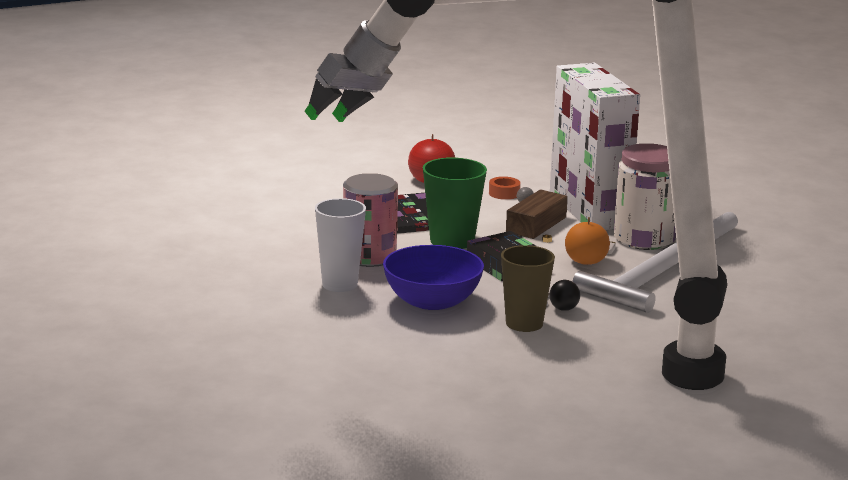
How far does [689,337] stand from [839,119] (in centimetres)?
107.4

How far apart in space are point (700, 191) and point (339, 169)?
2.796ft

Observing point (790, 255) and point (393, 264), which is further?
point (790, 255)

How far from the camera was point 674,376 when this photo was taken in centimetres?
204.9

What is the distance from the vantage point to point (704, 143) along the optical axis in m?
1.964

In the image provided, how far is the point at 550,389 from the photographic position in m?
2.041

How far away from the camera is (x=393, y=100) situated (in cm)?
301.8

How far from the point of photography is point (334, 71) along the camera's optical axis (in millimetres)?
1999

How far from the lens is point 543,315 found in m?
2.186

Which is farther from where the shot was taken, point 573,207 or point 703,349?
point 573,207

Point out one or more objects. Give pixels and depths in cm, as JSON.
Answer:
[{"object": "box", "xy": [591, 139], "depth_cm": 245.5}, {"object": "block", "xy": [536, 213], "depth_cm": 245.4}]

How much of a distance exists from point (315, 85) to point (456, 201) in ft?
1.332

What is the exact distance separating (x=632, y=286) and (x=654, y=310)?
2.00 inches

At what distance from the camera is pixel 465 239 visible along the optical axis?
7.926ft

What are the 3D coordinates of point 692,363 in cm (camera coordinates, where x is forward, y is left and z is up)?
(203.5, -31.3, -14.4)

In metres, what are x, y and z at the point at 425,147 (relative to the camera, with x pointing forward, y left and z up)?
(2.618, -0.002, 0.139)

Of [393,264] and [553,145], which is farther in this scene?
[553,145]

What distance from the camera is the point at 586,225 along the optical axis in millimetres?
2363
